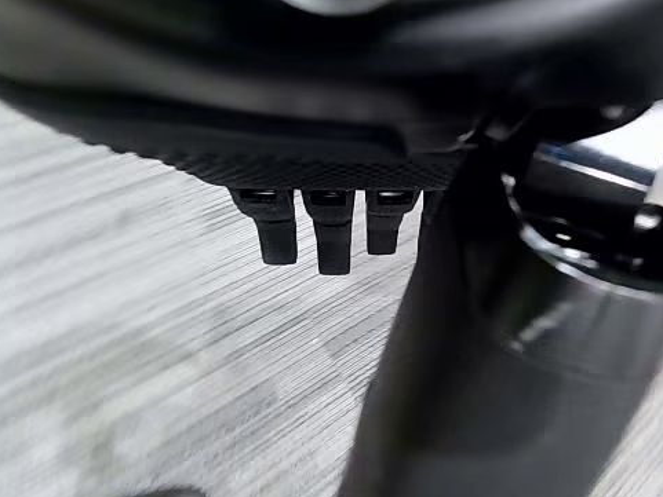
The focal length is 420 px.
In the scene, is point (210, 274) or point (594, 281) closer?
point (594, 281)

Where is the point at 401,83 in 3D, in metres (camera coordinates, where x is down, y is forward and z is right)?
(-0.021, 0.051, 0.009)

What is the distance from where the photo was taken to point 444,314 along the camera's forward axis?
0.060m

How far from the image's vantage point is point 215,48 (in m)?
0.052

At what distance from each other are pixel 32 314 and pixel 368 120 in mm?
624

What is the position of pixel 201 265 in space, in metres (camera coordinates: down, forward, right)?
(0.022, 0.608, -0.176)

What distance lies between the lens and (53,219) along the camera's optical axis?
59.4cm

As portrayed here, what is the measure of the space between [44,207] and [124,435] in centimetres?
30.9

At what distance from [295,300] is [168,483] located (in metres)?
0.257

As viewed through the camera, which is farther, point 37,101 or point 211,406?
point 211,406

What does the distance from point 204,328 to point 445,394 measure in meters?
0.559

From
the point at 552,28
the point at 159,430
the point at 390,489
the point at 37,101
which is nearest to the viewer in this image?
the point at 552,28

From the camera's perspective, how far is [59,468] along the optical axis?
51.7 centimetres

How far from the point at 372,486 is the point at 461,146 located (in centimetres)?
8.5

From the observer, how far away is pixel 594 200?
0.175 feet

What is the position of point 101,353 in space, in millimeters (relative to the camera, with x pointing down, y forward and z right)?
(126, 556, -276)

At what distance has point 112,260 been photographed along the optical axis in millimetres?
590

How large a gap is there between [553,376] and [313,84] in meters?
0.049

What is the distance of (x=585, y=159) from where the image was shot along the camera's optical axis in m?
0.052

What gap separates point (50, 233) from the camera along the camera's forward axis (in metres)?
0.588

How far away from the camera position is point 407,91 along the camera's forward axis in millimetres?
52

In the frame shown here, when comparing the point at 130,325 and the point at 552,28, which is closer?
the point at 552,28

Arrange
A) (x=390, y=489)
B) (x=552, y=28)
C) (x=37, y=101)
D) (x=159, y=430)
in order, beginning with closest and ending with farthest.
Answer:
1. (x=552, y=28)
2. (x=37, y=101)
3. (x=390, y=489)
4. (x=159, y=430)
